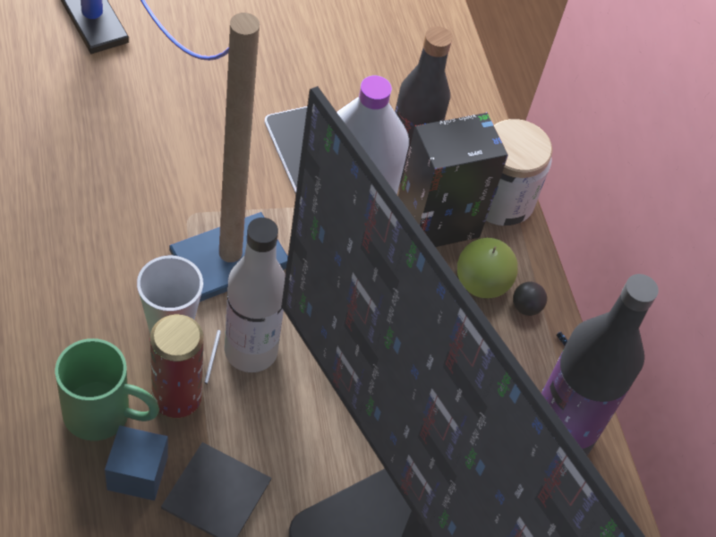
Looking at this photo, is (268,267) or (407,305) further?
(268,267)

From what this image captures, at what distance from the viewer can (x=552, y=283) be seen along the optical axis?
151.9cm

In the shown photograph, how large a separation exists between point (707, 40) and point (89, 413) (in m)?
0.906

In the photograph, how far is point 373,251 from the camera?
1031 millimetres

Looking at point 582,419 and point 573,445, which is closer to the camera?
point 573,445

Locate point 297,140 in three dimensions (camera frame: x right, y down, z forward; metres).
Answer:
(-0.075, -0.158, 1.582)

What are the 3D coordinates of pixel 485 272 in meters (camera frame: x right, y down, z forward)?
(0.145, 0.005, 1.446)

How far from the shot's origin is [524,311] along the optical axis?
1.466 m

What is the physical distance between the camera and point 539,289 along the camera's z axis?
1464mm

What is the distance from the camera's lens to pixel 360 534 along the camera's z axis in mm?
1305

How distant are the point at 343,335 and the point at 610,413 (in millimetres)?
314

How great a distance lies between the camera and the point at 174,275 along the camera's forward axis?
4.555ft

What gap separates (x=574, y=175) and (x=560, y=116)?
105 millimetres

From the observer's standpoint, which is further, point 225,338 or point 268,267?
point 225,338

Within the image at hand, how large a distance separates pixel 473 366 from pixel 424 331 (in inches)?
2.68

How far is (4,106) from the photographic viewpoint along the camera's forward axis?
61.76 inches

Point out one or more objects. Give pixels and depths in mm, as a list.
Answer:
- bottle (255,301): 1286 mm

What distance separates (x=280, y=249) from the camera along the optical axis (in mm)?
1481
